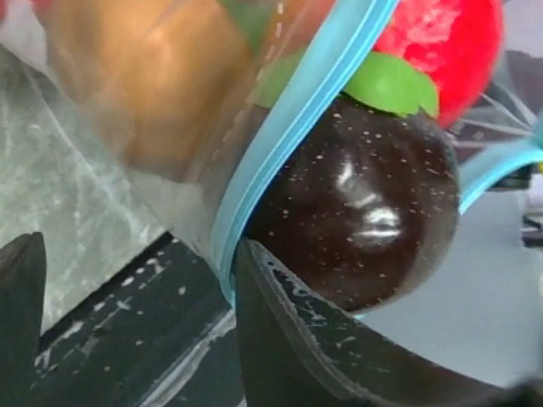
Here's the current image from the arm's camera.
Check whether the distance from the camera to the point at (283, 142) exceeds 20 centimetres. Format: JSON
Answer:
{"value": false}
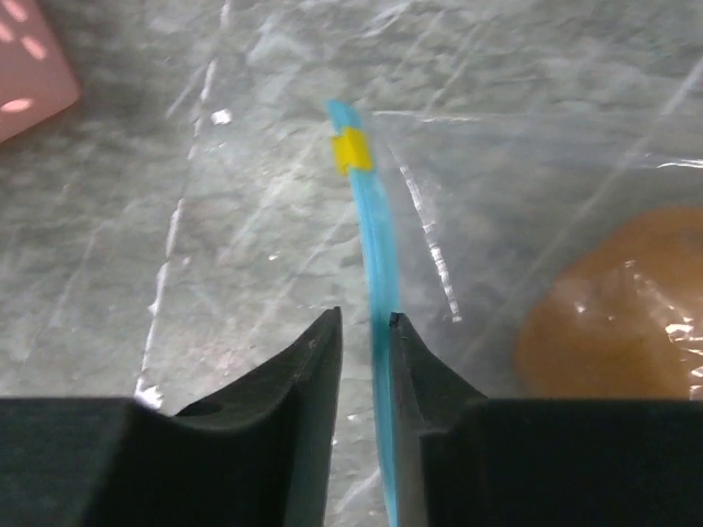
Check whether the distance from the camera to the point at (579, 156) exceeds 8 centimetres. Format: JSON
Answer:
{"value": true}
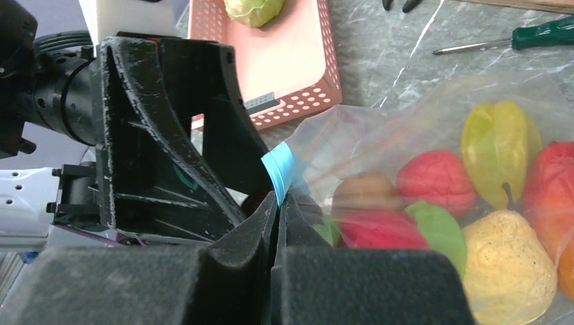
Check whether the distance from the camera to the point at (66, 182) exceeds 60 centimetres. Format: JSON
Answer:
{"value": false}
